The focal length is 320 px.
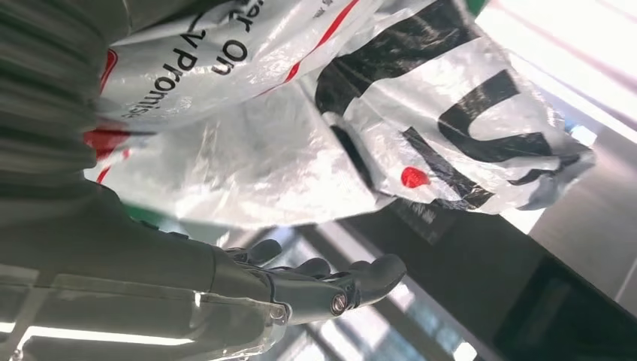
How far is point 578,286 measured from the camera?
364 millimetres

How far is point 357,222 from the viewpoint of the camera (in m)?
0.38

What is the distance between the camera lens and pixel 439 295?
1.171 feet

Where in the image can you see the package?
(315, 98)

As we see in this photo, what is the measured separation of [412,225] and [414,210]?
0.060 feet

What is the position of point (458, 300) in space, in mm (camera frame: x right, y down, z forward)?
(156, 128, 355)

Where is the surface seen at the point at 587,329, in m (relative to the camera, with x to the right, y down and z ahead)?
(0.295, 0.157, 0.349)

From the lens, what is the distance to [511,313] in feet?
1.15

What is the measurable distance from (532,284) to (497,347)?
0.08 m

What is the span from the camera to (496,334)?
343 mm

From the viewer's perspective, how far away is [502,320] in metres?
0.35

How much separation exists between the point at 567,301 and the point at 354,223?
0.824 ft

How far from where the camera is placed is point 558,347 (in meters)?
0.34

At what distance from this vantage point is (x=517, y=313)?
352mm

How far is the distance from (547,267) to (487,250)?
0.07 metres
